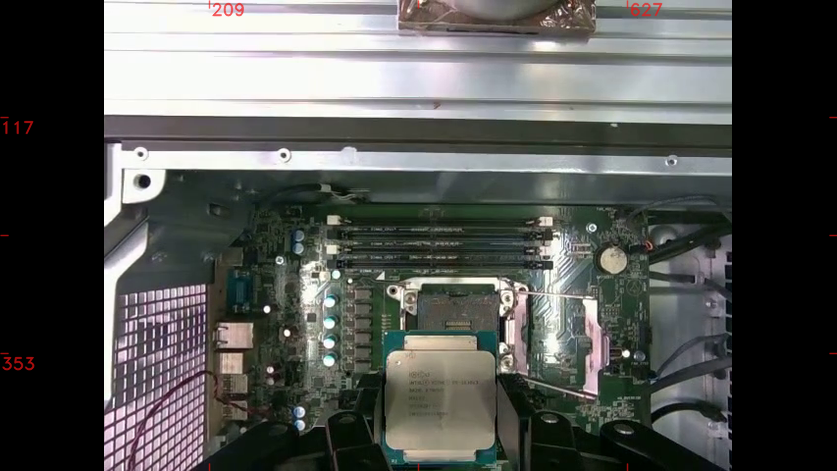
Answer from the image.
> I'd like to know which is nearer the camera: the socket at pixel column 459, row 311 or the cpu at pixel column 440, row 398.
The cpu
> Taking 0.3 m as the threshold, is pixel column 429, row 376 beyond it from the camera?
No
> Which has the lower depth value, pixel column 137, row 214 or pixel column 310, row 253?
Pixel column 137, row 214
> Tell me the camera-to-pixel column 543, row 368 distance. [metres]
Approximately 0.284 m
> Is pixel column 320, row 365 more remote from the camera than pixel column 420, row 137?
Yes
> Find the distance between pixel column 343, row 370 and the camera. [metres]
Approximately 0.281 m
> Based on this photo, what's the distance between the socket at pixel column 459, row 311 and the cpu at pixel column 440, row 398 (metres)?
Approximately 0.138 m
